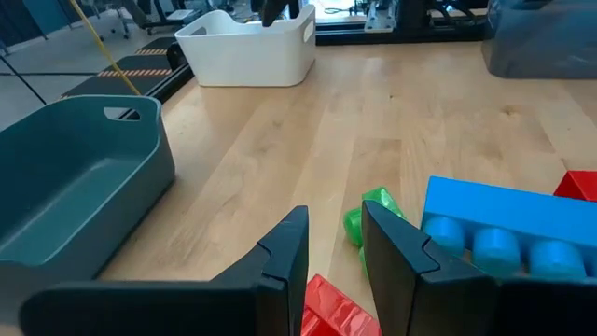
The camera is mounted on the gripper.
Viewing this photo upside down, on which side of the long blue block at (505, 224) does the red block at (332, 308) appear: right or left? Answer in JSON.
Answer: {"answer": "right"}
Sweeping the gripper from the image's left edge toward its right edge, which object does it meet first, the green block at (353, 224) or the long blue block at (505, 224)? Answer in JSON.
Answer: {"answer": "the green block"}
